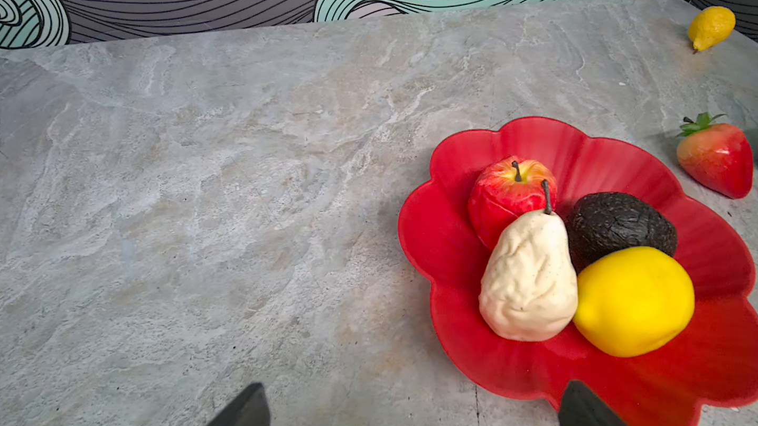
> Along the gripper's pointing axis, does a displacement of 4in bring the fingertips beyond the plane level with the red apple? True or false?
false
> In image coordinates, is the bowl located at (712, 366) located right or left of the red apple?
right
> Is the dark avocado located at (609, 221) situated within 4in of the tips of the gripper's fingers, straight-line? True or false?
false
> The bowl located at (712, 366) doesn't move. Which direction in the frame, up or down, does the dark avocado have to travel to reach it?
down
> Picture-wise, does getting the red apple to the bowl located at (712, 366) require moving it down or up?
down
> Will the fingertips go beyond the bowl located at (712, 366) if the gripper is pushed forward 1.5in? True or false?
false
